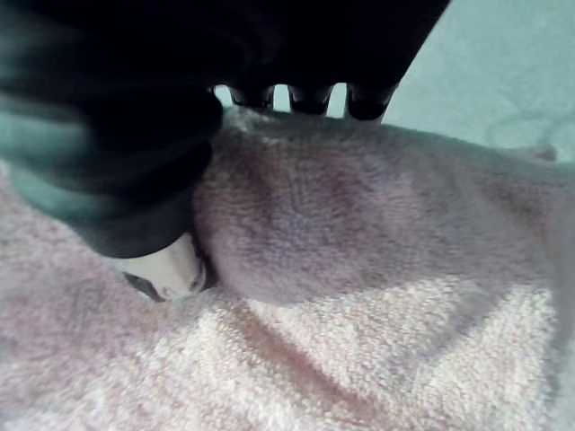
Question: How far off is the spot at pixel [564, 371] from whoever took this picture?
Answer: roughly 8.6 cm

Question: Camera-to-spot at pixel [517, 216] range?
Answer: roughly 9.8 cm

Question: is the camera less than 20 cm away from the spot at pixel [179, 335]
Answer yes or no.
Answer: yes

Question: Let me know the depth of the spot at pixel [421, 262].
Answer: roughly 9.0 cm

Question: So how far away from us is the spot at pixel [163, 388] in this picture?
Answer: roughly 8.6 cm

